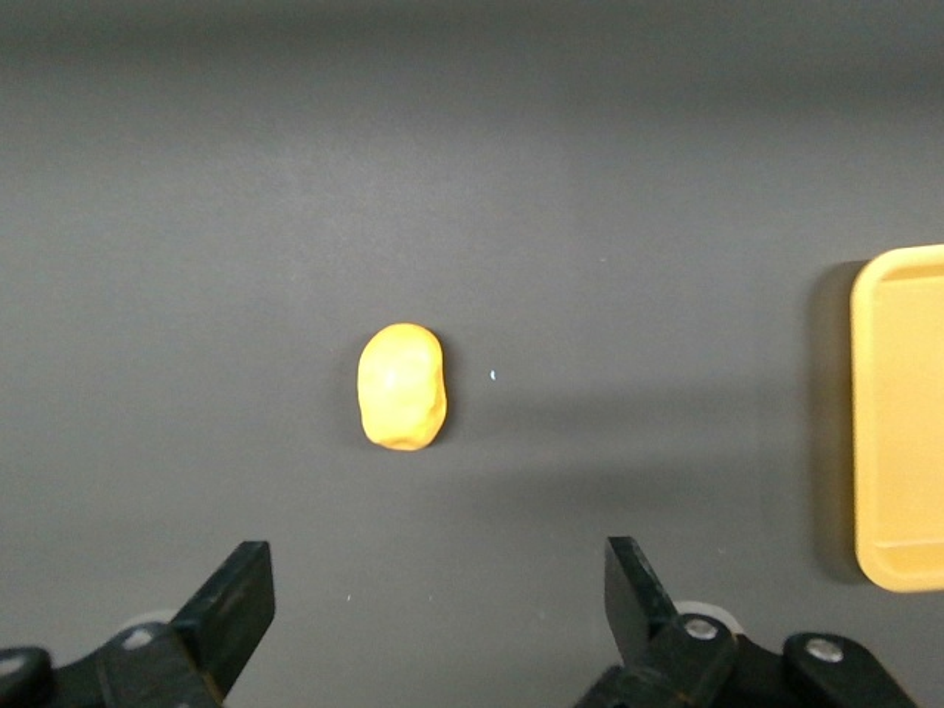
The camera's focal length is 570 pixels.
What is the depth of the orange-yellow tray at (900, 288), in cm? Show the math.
Actual size ≈ 26.3 cm
Opposite edges: (897, 250), (897, 590)
Size in pixels = 590 - 250 = 340 px
Depth = focal length * actual size / size in pixels = 570 * 26.3 / 340 = 44.1 cm
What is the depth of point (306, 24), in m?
0.419
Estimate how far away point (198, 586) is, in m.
0.469
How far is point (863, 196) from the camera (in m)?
0.433
